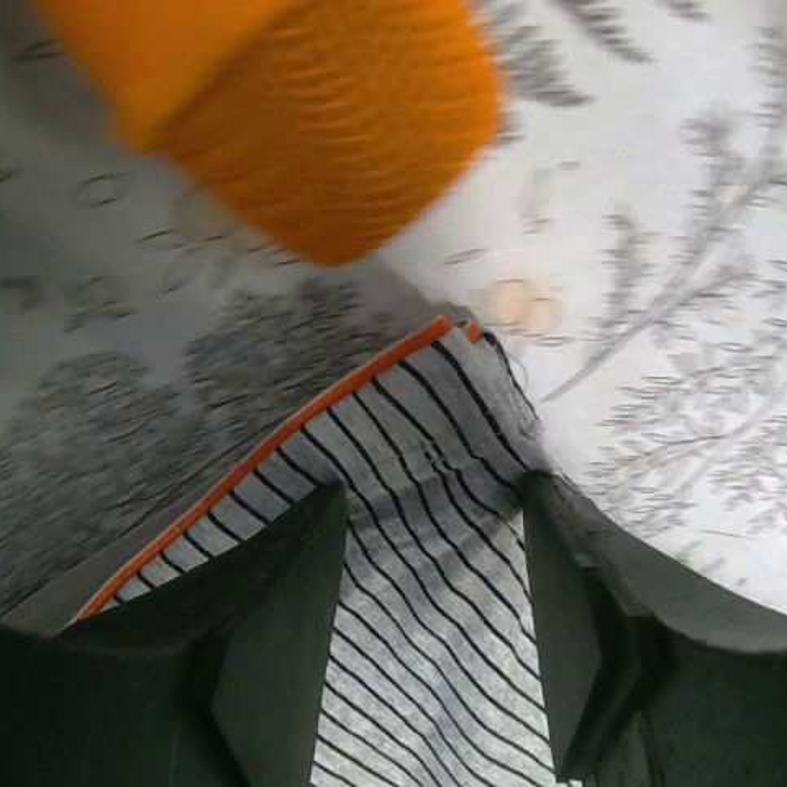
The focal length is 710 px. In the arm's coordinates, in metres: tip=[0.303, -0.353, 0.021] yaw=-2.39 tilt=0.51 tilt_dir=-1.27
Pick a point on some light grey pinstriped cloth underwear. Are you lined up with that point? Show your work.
Light grey pinstriped cloth underwear: pixel (417, 433)
Spot straight below the gripper: (427, 468)
Gap right in the image ≈ -0.002 m
Gap up in the image ≈ 0.009 m
Image right, in the arm's axes = (cos(yaw), sin(yaw)) = (cos(-2.39), sin(-2.39)) = (-0.731, -0.683)
Image up, in the arm's axes = (-sin(yaw), cos(yaw)) = (0.683, -0.731)
Move = gap right × image right + gap up × image up = -0.002 × (-0.731, -0.683) + 0.009 × (0.683, -0.731) = (0.008, -0.005) m
Target = tip + move = (0.303, -0.353) + (0.008, -0.005) = (0.311, -0.358) m
Distance to move = √(0.008² + (-0.005)²) = 0.009 m
Lined up (within 0.02 m)? 0.009 < 0.02, so yes
